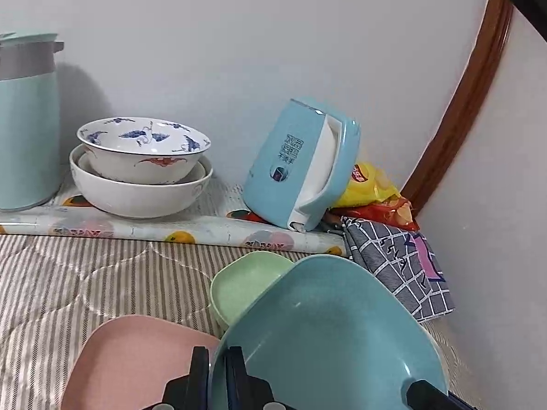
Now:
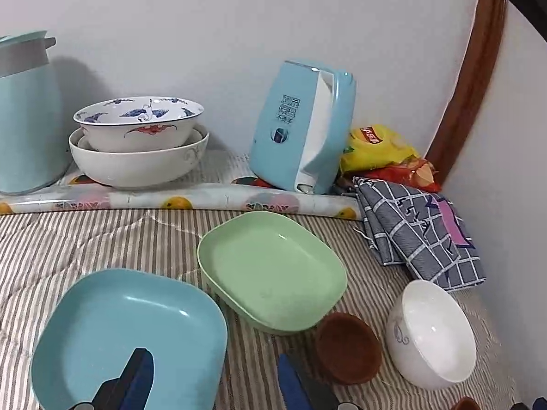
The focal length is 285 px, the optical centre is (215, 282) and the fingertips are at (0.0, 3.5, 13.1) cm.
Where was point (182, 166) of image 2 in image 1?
[188, 201]
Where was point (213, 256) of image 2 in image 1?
[220, 295]
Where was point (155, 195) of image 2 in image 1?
[158, 227]
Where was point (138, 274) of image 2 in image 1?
[159, 321]
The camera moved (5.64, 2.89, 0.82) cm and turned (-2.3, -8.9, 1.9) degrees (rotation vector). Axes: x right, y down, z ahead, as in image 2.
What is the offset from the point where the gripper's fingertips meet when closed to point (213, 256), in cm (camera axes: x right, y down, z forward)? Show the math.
Match in image 1: (220, 295)
Lens distortion: small
Without the rotation = (220, 295) rotated by (2.3, 8.9, -1.9) degrees = (265, 283)
Parallax in x = 265 - 213 = 52 px
Pixels from centre = 265 - 215 = 50 px
Depth = (focal length * move right - pixels from centre * move ahead) / parallax = (285 * 5.64 - 50 * 0.82) / 52 = (1607.4 - 41) / 52 = 1566.4 / 52 = 30.1 cm
Right of the camera = (x - centre x) * depth / focal length = (213 - 215) * 30.1 / 285 = -0.2 cm
Down from the camera = (y - centre y) * depth / focal length = (256 - 282) * 30.1 / 285 = -2.7 cm
Offset = (right, down, depth) - fingertips = (-0.2, -2.7, 30.1) - (0.0, 3.5, 13.1) = (-0.2, -6.2, 17.0) cm
Would closing now pinch that exact spot? no
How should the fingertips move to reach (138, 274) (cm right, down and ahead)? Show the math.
Match in image 1: (159, 321)
Lens distortion: small
Without the rotation = (159, 321) rotated by (2.3, 8.9, -1.9) degrees = (205, 310)
Parallax in x = 205 - 138 = 67 px
Pixels from centre = 205 - 215 = -10 px
Depth = (focal length * move right - pixels from centre * move ahead) / parallax = (285 * 5.64 - (-10) * 0.82) / 67 = (1607.4 - (-8.2)) / 67 = 1615.6 / 67 = 24.1 cm
Right of the camera: about -6.8 cm
Down from the camera: about -0.7 cm
Offset = (right, down, depth) - fingertips = (-6.8, -0.7, 24.1) - (0.0, 3.5, 13.1) = (-6.8, -4.2, 11.0) cm
Would closing now pinch that exact spot? no
